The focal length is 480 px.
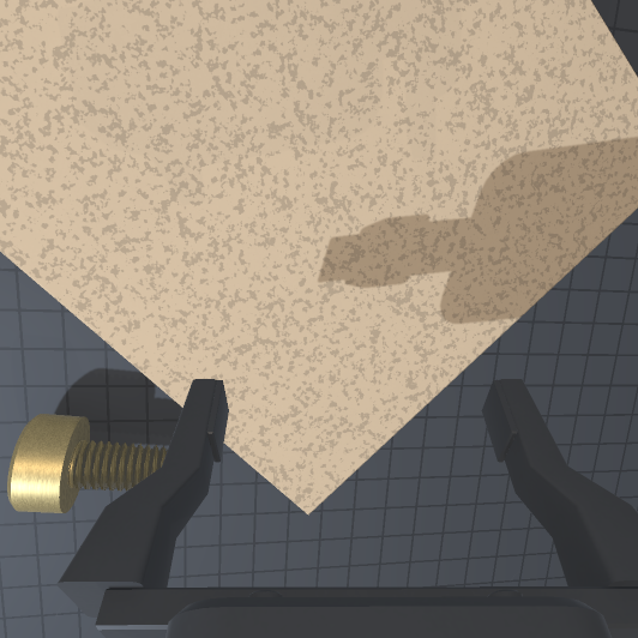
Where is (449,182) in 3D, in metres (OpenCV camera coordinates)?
(0.043, -0.045, 0.158)

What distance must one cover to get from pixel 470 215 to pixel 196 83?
96mm

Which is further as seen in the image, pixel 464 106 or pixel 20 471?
pixel 20 471

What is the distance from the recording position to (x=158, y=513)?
8.8 centimetres

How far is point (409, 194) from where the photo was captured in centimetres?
15.7

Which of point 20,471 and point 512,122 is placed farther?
point 20,471

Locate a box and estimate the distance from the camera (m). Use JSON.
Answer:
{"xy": [305, 182], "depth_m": 0.151}

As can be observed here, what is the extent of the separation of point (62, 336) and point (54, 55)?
0.114 metres

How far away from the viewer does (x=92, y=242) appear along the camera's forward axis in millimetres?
145

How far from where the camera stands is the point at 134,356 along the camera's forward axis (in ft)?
0.508

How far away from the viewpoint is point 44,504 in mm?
182

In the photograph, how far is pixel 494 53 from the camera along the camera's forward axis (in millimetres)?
151

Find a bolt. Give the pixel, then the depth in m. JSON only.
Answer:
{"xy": [71, 464], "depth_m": 0.190}

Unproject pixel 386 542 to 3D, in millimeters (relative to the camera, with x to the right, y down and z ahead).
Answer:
(36, 118, 255)

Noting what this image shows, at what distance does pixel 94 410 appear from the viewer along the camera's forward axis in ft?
0.703

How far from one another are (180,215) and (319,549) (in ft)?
0.613

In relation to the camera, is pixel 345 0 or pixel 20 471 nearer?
pixel 345 0

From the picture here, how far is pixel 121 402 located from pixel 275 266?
11.0cm

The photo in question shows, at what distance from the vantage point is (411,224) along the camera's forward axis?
159 millimetres
